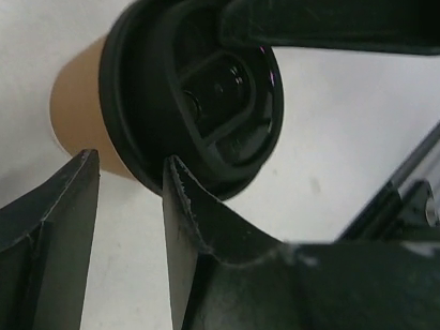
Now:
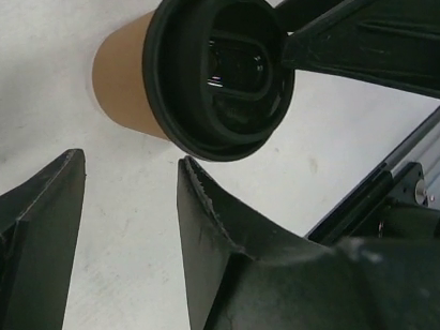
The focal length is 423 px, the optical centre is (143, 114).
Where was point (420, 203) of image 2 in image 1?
[432, 224]
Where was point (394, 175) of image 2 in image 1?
[402, 194]
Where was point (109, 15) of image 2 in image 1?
[81, 26]
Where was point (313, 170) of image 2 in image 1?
[315, 193]
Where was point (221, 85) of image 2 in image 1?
moved
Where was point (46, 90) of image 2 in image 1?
[10, 110]
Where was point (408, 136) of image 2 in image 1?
[412, 152]
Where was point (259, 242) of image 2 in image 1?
on the gripper
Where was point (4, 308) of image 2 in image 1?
on the gripper
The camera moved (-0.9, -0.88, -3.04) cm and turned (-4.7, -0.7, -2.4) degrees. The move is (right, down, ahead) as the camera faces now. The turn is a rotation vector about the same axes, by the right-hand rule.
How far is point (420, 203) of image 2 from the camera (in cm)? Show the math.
Match in image 1: (432, 224)
Lens distortion: too large to triangulate
Depth by eye ≈ 51.0 cm
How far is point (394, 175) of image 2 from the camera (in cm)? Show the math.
Match in image 1: (402, 194)
Lens distortion: small
With the camera's turn undone = (402, 194) rotated by (4.7, 0.7, 2.4) degrees = (403, 170)
Parallax in x = 403 - 394 = 9 px, too small to triangulate
Depth by eye ≈ 48.4 cm
